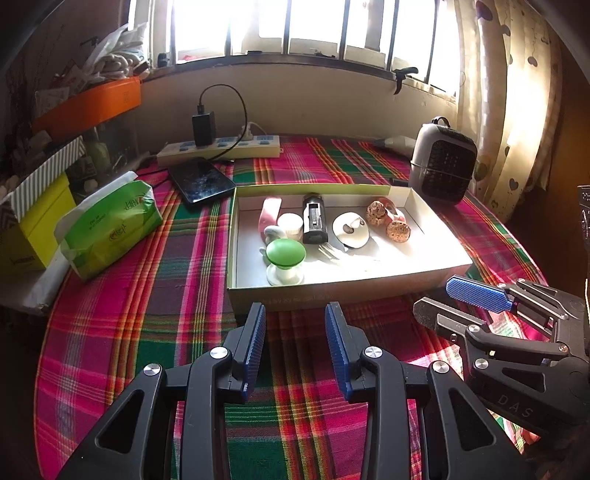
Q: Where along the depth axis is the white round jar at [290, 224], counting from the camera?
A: 231 mm
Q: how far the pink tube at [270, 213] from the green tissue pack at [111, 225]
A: 187 mm
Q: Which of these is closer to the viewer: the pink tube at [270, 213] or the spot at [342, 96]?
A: the pink tube at [270, 213]
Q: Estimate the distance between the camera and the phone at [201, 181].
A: 315 mm
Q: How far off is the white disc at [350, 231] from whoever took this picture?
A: 232 mm
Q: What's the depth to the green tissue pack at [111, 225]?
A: 194 mm
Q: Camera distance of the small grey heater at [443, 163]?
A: 279 mm
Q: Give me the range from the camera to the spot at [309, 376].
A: 146 mm
